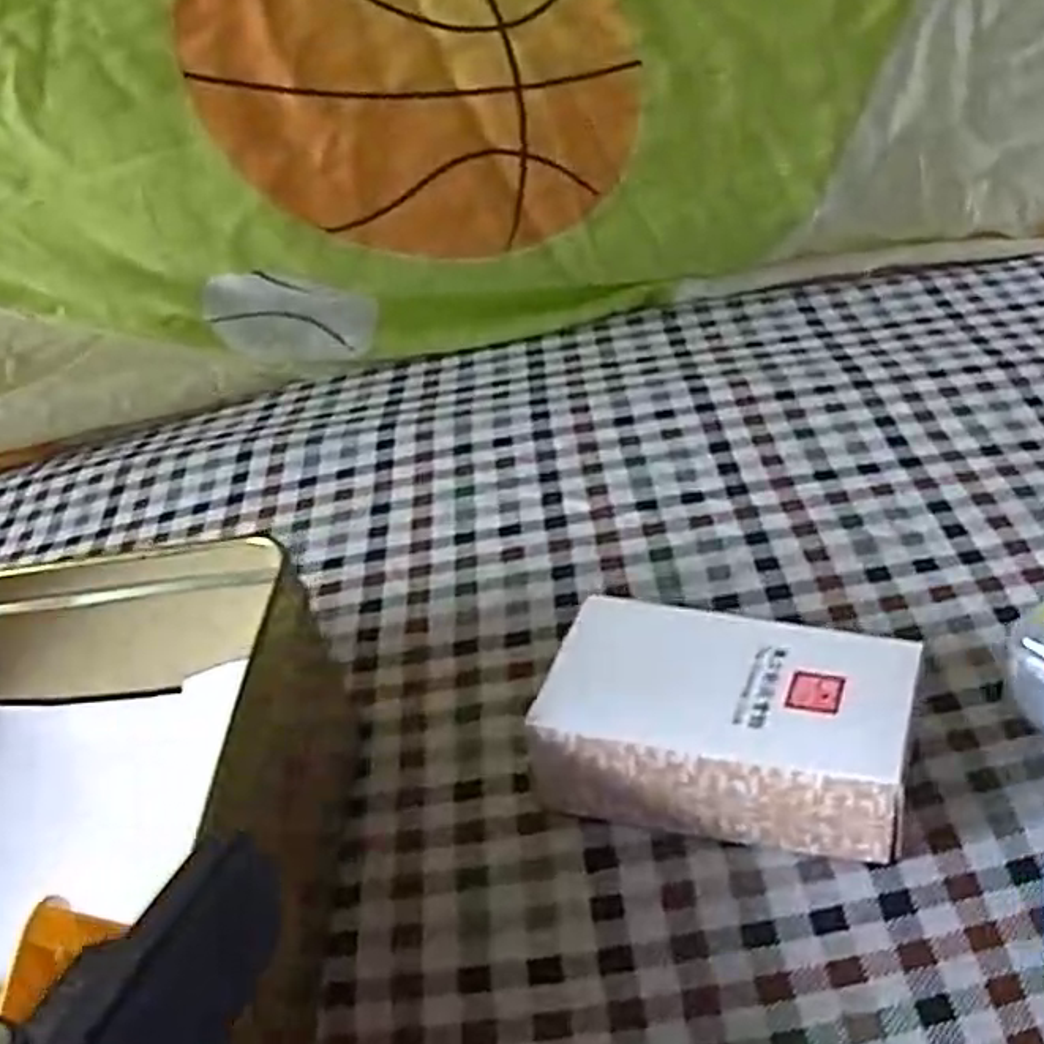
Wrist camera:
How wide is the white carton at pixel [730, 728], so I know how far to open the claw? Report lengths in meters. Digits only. 0.047
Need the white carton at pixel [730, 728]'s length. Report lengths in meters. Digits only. 0.074
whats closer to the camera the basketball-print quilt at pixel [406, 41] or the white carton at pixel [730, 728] white carton
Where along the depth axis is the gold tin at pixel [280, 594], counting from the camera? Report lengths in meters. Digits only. 0.187
